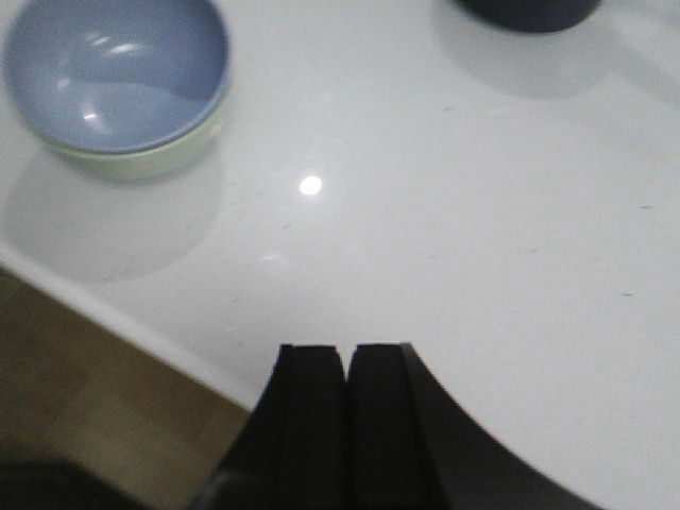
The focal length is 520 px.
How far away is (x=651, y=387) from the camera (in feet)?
1.114

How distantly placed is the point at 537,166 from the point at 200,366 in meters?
0.292

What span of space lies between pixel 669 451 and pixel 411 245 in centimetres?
20.2

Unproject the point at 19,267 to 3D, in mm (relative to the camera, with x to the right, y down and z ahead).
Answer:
(-201, 16, 335)

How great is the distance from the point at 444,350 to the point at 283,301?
4.28 inches

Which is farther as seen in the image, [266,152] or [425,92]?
[425,92]

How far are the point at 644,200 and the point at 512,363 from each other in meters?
0.182

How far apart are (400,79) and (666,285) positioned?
256 millimetres

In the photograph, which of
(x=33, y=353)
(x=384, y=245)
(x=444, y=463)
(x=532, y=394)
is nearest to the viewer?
(x=444, y=463)

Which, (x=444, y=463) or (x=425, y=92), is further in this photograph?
(x=425, y=92)

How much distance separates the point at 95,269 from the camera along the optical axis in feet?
1.103

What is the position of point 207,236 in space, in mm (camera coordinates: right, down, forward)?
(-87, -4, 355)

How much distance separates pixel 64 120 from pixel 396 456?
1.135 ft

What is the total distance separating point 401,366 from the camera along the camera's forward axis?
105 mm

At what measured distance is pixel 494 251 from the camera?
374mm

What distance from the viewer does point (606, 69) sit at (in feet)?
1.556

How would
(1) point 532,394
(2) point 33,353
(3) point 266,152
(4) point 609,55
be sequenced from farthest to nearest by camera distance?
(2) point 33,353 > (4) point 609,55 > (3) point 266,152 > (1) point 532,394

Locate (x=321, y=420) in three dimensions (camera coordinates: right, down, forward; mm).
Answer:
(-3, 29, 87)

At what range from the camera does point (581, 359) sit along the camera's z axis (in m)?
0.343

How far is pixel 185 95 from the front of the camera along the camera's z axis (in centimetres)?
37.5

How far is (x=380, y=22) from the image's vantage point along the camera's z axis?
46.9cm

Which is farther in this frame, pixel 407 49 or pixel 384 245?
pixel 407 49

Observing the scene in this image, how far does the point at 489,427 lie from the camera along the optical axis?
1.043ft
